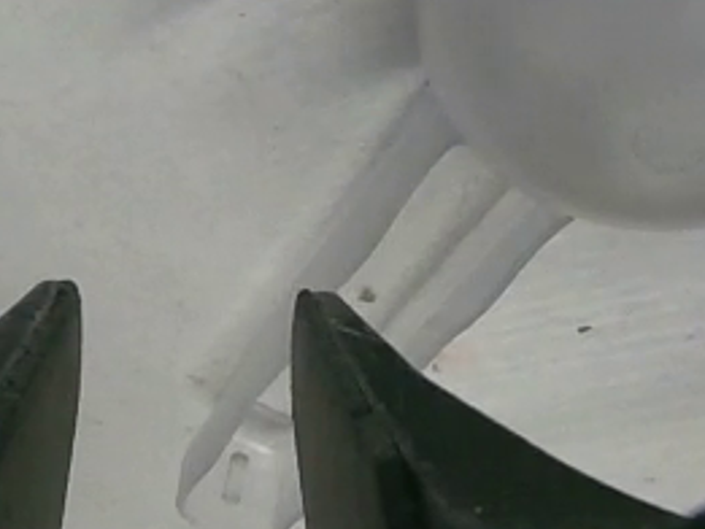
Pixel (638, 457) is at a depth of 23 centimetres.
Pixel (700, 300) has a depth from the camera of 20 centimetres.
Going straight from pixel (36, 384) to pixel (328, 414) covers 3 centimetres.
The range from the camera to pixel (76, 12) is 17 centimetres.
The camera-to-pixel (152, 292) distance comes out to 22 centimetres.
